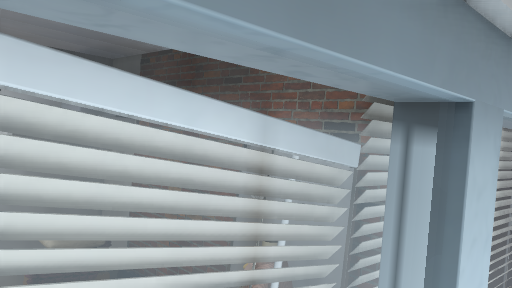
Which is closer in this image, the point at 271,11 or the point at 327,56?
the point at 271,11

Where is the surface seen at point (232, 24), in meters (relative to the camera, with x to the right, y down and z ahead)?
(-0.009, -0.045, 0.154)

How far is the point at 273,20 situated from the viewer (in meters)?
0.17

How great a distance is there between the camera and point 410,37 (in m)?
0.25

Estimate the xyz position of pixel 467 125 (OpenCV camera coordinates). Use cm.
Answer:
(17.1, -1.5, 33.3)

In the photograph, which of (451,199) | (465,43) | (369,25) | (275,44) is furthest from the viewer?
(451,199)

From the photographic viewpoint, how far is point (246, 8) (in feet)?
0.51

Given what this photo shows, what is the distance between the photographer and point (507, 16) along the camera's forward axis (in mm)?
330

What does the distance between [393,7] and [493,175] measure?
228 millimetres

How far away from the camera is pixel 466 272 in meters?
0.34

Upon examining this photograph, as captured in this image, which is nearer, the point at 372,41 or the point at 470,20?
the point at 372,41

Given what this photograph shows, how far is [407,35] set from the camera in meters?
0.24

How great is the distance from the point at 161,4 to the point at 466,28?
0.844 feet

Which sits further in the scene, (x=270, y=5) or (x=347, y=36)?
(x=347, y=36)

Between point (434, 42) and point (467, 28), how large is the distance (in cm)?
5.9

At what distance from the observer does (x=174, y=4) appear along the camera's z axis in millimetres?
136

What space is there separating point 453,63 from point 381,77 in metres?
0.08

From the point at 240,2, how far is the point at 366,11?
0.287ft

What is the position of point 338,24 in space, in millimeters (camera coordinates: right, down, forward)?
(39, -57, 196)

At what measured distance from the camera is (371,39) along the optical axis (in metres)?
0.22

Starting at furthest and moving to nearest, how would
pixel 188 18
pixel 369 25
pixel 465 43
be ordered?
pixel 465 43 > pixel 369 25 > pixel 188 18

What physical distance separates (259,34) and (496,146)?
307 millimetres

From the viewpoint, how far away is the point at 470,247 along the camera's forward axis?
13.67 inches
